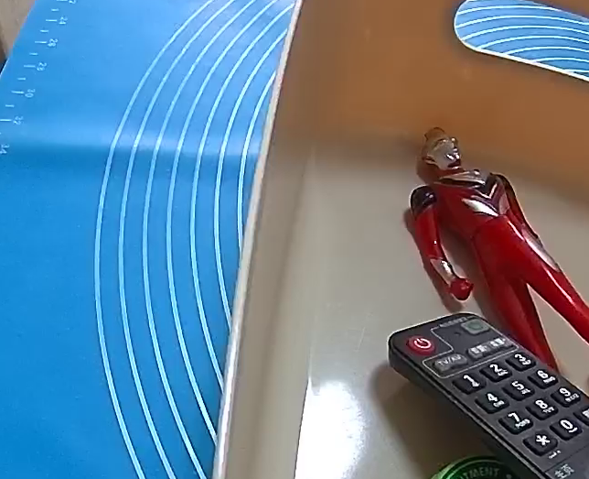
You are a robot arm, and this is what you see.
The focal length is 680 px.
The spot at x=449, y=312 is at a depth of 26.8 centimeters.
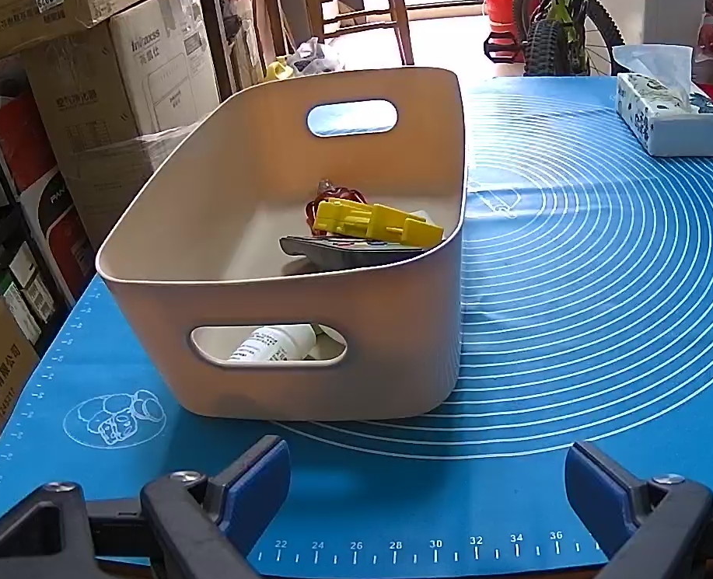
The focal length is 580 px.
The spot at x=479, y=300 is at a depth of 39.7 centimeters.
